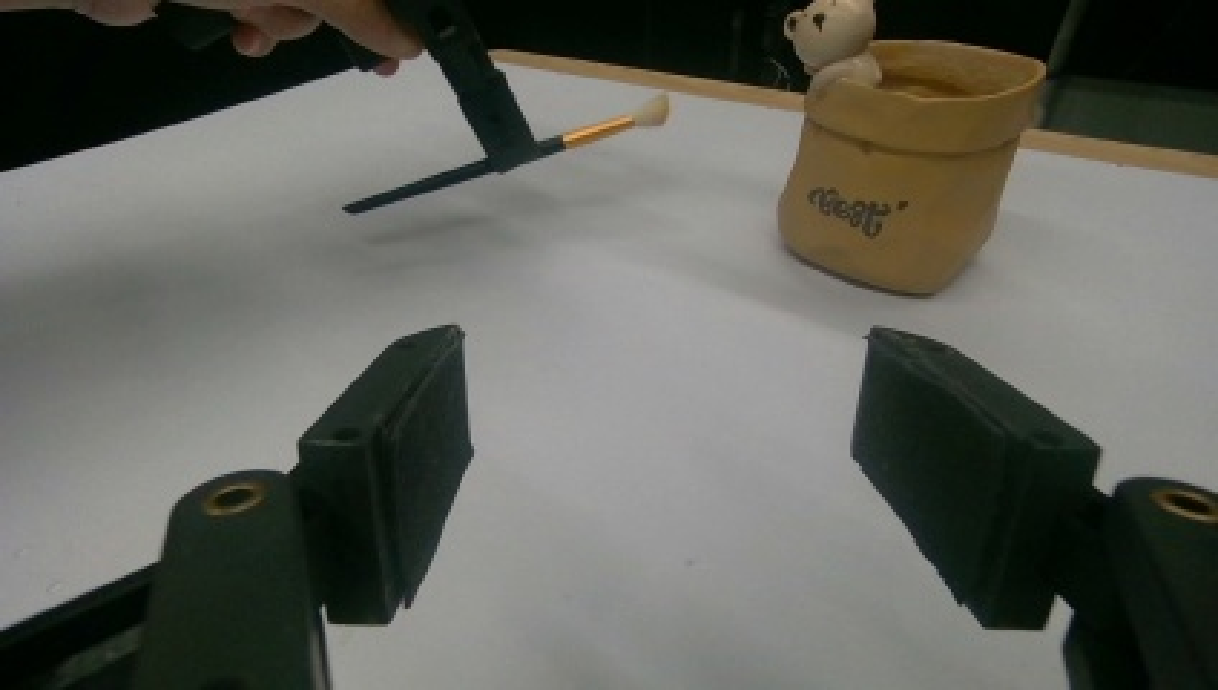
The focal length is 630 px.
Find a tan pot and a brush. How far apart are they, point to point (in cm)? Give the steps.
Tan pot: at (912, 139), depth ≈ 20.7 cm
Brush: at (598, 130), depth ≈ 31.3 cm
Gap across the image ≈ 11.3 cm
Depth gap = 31.3 − 20.7 = 10.6 cm
Distance = √(gap across the image² + depth gap²) = √(11.3² + 10.6²) = 15.5 cm
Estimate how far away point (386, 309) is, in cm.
26.6
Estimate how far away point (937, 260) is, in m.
0.232
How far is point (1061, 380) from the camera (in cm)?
20.3
